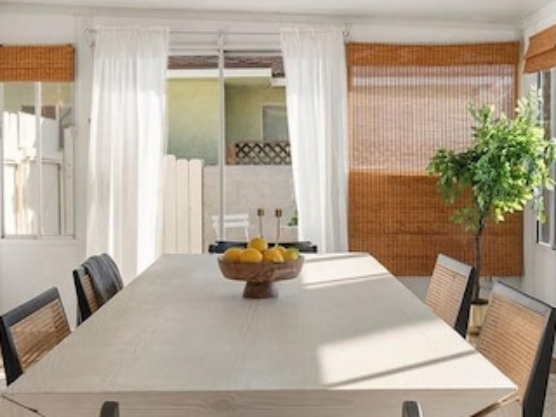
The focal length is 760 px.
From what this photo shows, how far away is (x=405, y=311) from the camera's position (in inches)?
89.1

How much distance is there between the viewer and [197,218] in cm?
601

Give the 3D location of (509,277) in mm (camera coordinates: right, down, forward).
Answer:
(1822, 537, 6062)

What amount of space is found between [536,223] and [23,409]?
4.97 m

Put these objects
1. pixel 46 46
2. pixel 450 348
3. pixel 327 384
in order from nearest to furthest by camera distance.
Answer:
pixel 327 384 < pixel 450 348 < pixel 46 46

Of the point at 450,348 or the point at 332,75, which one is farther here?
the point at 332,75

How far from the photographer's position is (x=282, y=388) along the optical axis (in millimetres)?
1500

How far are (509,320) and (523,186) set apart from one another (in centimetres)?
314

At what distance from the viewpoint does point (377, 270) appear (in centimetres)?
312

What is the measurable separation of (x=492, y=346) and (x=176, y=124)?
4.11 m

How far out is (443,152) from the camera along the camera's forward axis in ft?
17.8

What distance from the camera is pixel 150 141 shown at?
18.5ft

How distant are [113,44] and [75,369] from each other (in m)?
4.36

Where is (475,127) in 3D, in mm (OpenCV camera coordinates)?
(1400, -576, 5435)

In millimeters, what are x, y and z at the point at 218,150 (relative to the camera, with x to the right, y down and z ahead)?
(-473, -459, 5966)

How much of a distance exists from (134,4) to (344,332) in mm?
4206

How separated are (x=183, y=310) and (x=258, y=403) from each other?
2.76ft

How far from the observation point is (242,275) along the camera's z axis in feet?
8.07

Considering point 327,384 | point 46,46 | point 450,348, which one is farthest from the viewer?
point 46,46

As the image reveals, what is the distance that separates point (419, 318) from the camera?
217 cm

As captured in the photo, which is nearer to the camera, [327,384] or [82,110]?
[327,384]

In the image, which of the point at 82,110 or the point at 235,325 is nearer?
the point at 235,325

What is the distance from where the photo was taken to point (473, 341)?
17.6 feet
